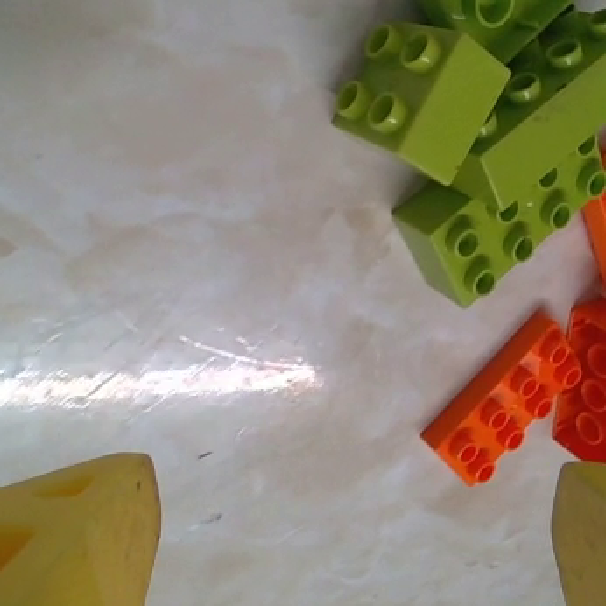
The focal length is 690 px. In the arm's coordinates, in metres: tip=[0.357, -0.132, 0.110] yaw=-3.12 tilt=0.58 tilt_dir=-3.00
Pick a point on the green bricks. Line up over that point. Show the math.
Green bricks: at (533, 104)
Going straight down, the gripper lands at: (146, 255)
Error right in the image ≈ 0.094 m
Error up in the image ≈ 0.033 m
Image right, in the arm's axes = (cos(yaw), sin(yaw)) = (cos(-3.12), sin(-3.12)) = (-1.000, -0.022)
Image up, in the arm's axes = (-sin(yaw), cos(yaw)) = (0.022, -1.000)
Move = error right × image right + error up × image up = 0.094 × (-1.000, -0.022) + 0.033 × (0.022, -1.000) = (-0.093, -0.035) m
New position = tip + move = (0.357, -0.132) + (-0.093, -0.035) = (0.264, -0.167) m
Distance to move = √((-0.093)² + (-0.035)²) = 0.099 m
Lined up before moving (within 0.02 m)? 0.099 ≥ 0.02, so no
